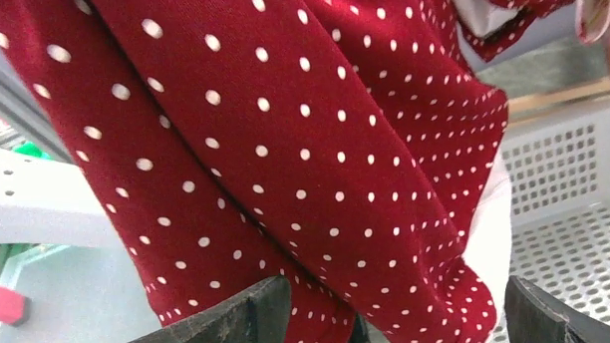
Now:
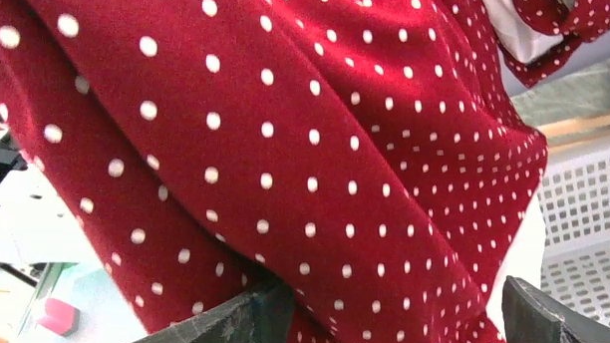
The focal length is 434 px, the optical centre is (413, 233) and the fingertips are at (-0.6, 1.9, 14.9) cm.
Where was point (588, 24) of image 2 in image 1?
out of view
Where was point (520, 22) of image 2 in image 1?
out of view
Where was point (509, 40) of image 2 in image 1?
[466, 14]
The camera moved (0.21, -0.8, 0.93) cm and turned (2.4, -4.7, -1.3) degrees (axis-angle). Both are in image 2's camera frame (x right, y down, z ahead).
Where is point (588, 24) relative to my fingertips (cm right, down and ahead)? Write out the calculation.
Match in image 1: out of view, so can't triangulate
Estimated depth ≈ 24.4 cm
Right of the camera ≈ 10.0 cm
Down from the camera ≈ -11.9 cm
From the fingertips = (right, down, depth) − fingertips = (10.0, -11.9, 24.4) − (-0.6, 1.9, 14.9) = (10.6, -13.8, 9.5) cm
Between the fingers? no
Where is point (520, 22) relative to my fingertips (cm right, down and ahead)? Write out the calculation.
Match in image 1: out of view, so can't triangulate
Estimated depth ≈ 25.9 cm
Right of the camera ≈ 6.5 cm
Down from the camera ≈ -12.7 cm
From the fingertips = (right, down, depth) − fingertips = (6.5, -12.7, 25.9) − (-0.6, 1.9, 14.9) = (7.1, -14.6, 11.0) cm
Between the fingers? no
